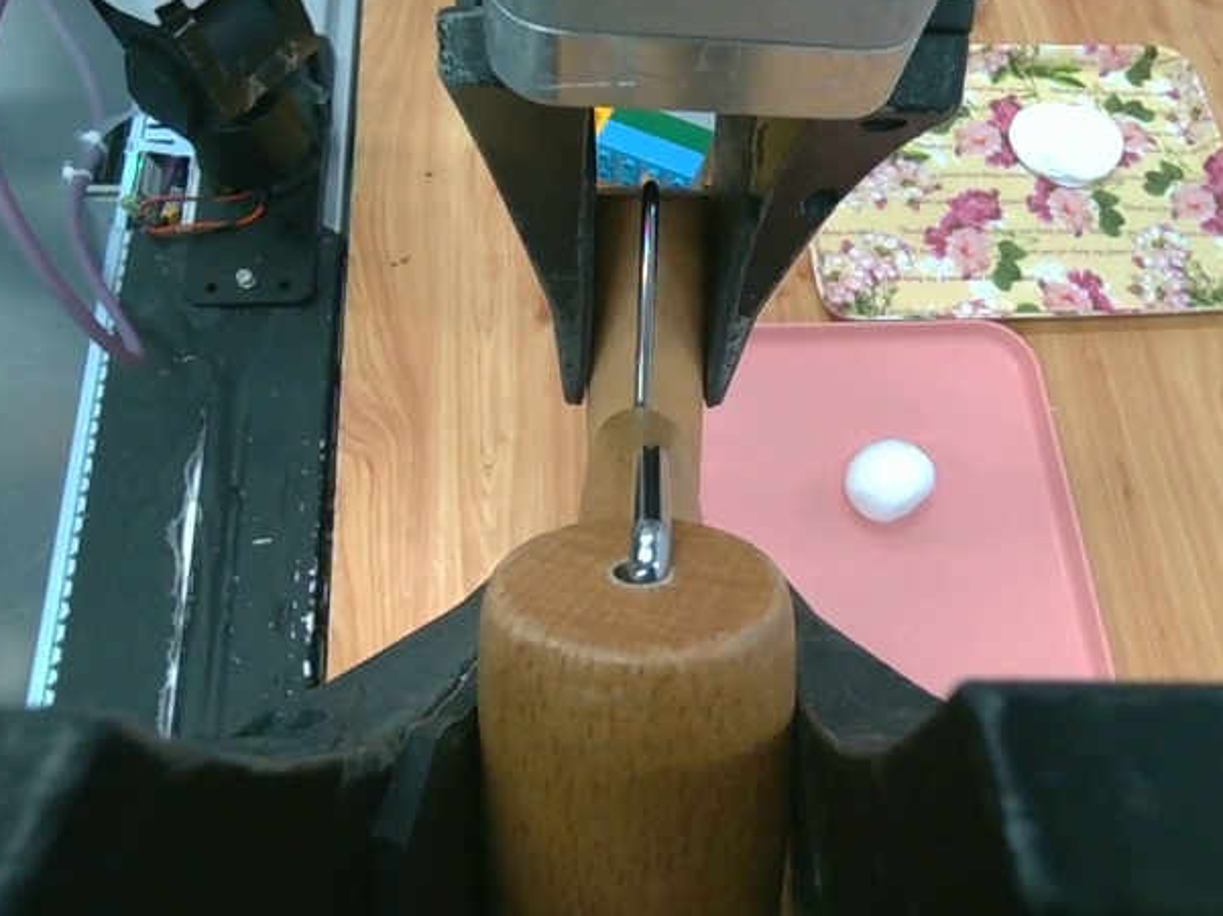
If the wooden roller is pushed straight away from the dough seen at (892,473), which way does the wooden roller slide in the image, left or right?
left
Which side of the dough would I tap, right or left as seen in the image, to move it closer to the wooden roller?
right
